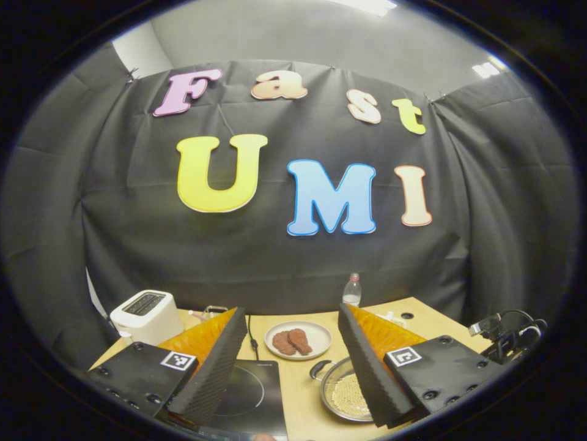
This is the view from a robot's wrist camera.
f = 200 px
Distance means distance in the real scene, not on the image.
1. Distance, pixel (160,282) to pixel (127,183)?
18.2 inches
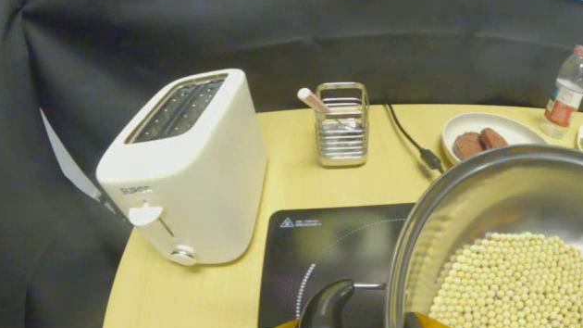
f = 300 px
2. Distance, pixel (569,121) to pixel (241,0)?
25.5 inches
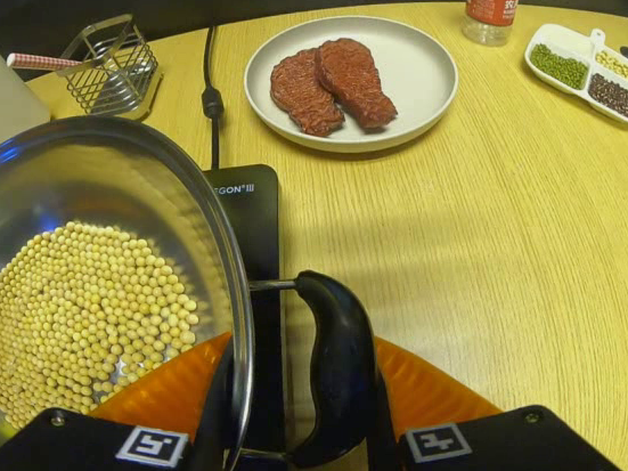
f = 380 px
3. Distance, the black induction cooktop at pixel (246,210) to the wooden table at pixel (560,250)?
9.4 inches
